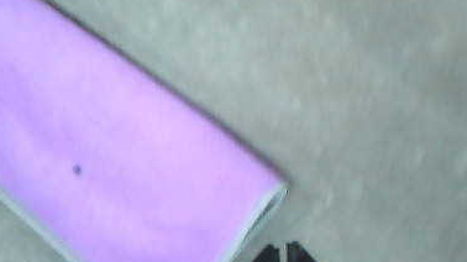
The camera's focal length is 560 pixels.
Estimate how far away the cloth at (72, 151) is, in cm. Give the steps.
Actual size ≈ 11.6 cm
Opposite edges: (17, 211), (146, 73)
Size in pixels = √((146 − 17)² + (211 − 73)²) = 189 px
Depth = focal length × actual size / size in pixels = 560 × 11.6 / 189 = 34.4 cm
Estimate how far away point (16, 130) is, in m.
0.356
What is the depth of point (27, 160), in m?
0.350
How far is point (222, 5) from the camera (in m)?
0.383
